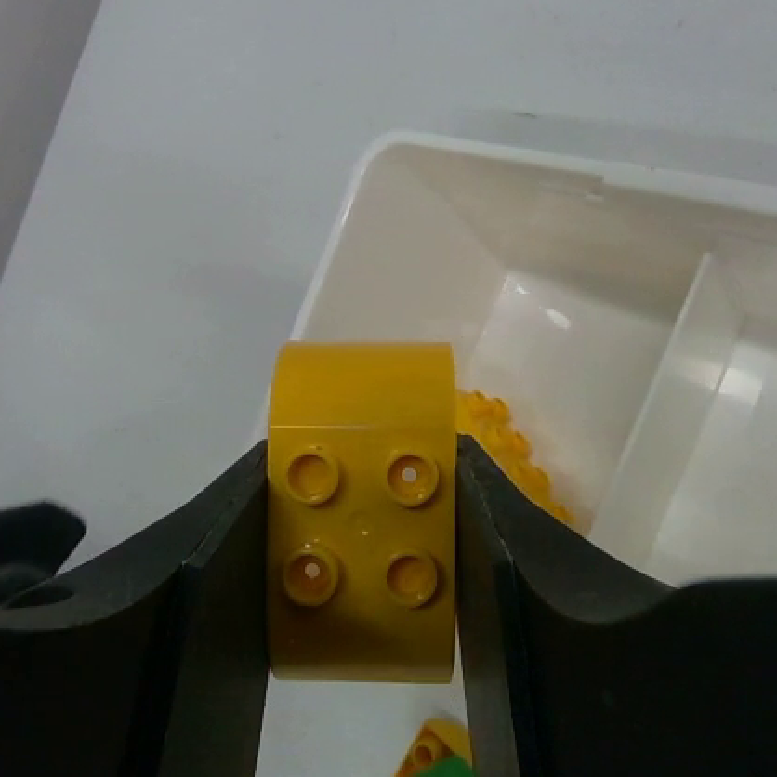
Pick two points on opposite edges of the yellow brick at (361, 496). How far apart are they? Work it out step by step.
True span ≈ 5.7 cm
Edges: (360, 680), (363, 344)
Span in the image = √((363 - 360)² + (680 - 344)²) = 336 px
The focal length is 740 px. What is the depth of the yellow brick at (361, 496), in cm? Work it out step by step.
Depth = focal length · true span / span in the image = 740 · 5.7 / 336 = 12.6 cm
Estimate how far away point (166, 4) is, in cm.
49.5
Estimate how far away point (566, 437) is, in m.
0.27
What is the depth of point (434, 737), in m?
0.25
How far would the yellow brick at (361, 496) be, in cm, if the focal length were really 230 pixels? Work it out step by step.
Depth = focal length · true span / span in the image = 230 · 5.7 / 336 = 3.9 cm
